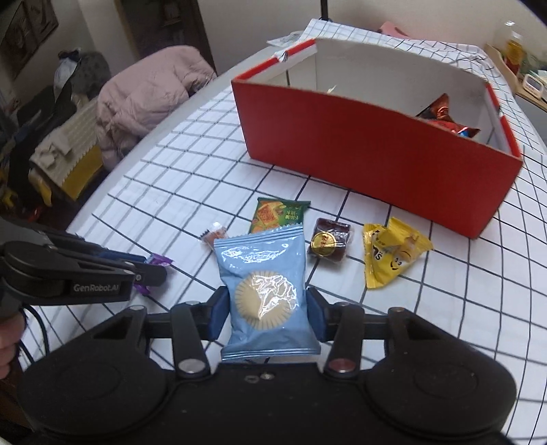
- Please tell me the depth of the yellow packet at column 392, row 255 as seen from the camera. Use centimetres. Answer in a sentence.
- In camera coordinates, the yellow packet at column 392, row 255 has a depth of 18 centimetres.
- When you look at this picture and think about how far things are from the camera, which would you say is nearer, the orange-brown packet at column 444, row 116 or the spot at column 212, row 351? Answer in a sentence.
- Of the orange-brown packet at column 444, row 116 and the spot at column 212, row 351, nearest the camera position is the spot at column 212, row 351.
- Which is further off, the spot at column 146, row 322 or the green cracker packet at column 279, row 213? Answer in a sentence.
- Between the spot at column 146, row 322 and the green cracker packet at column 279, row 213, the one lying at greater depth is the green cracker packet at column 279, row 213.
- Please tell me the depth of the open red box at column 376, row 154 as seen from the camera. Use centimetres. Answer in a sentence.
- The open red box at column 376, row 154 is at a depth of 20 centimetres.
- hey which is further back, the light blue snack packet at column 267, row 294 or the gold seal at column 328, row 241
Answer in a sentence.
- Of the light blue snack packet at column 267, row 294 and the gold seal at column 328, row 241, the more distant from the viewpoint is the gold seal.
